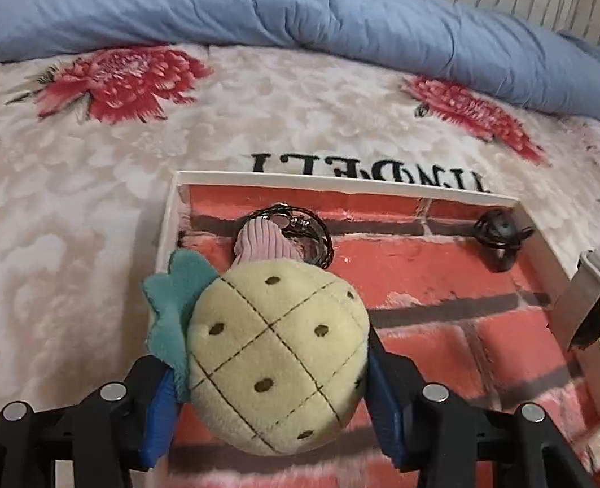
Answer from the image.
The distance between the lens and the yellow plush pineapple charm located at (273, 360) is 0.088 metres.
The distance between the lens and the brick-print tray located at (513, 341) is 0.229 metres.
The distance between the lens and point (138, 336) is 0.178 metres.
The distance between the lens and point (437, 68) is 0.583 metres.
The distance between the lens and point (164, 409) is 0.077 metres.
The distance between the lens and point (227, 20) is 0.487 metres.
